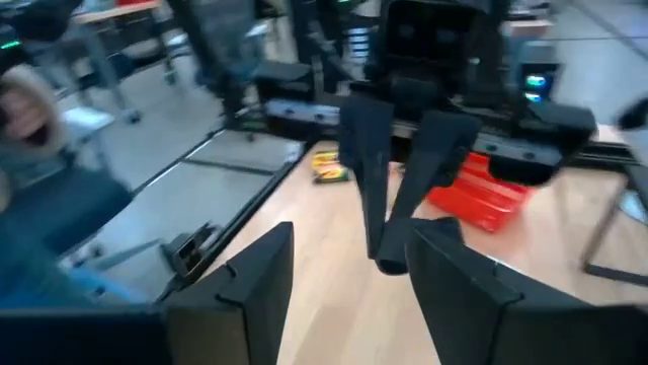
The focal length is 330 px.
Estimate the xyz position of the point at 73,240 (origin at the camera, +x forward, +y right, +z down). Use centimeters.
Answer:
(112.1, -85.8, 20.4)

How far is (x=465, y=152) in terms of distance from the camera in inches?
6.85

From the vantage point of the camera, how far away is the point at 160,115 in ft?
10.766

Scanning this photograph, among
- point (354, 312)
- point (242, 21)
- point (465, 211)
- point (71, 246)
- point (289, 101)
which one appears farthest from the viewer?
point (242, 21)

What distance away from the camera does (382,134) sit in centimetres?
16.9

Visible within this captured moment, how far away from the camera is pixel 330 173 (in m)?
0.646

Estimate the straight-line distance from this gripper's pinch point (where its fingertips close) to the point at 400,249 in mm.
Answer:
42

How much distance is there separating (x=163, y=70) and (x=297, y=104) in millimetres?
4604

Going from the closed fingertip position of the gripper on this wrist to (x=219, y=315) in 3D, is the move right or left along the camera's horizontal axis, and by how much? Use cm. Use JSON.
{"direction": "left", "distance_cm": 2.5}

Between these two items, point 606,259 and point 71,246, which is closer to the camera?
point 606,259

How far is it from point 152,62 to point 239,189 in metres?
2.338

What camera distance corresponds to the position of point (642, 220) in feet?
1.528

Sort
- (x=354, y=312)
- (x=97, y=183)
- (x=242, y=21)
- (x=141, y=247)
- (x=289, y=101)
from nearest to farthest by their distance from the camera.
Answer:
(x=289, y=101) < (x=354, y=312) < (x=97, y=183) < (x=141, y=247) < (x=242, y=21)

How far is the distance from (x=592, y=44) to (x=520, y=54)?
242.5 centimetres

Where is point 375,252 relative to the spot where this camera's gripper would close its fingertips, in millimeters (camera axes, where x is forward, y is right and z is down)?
(39, 13, 14)

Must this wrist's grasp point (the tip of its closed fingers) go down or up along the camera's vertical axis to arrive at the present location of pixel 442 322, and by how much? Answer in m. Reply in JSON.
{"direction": "down", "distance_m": 0.017}

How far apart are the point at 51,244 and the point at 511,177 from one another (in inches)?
52.60

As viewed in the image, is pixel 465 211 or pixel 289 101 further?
pixel 465 211

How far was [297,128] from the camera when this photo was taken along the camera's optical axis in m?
0.216

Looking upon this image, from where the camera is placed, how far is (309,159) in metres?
0.722

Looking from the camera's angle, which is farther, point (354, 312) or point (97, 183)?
point (97, 183)

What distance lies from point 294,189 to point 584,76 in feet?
11.080

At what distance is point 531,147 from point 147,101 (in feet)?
13.671

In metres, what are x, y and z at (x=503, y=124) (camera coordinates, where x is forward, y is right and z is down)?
(0.179, 0.099, -0.031)

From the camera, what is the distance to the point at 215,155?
2480 mm

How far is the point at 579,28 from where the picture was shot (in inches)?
150.49

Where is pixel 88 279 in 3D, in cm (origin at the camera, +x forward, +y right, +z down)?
(141.9, -102.0, 42.6)
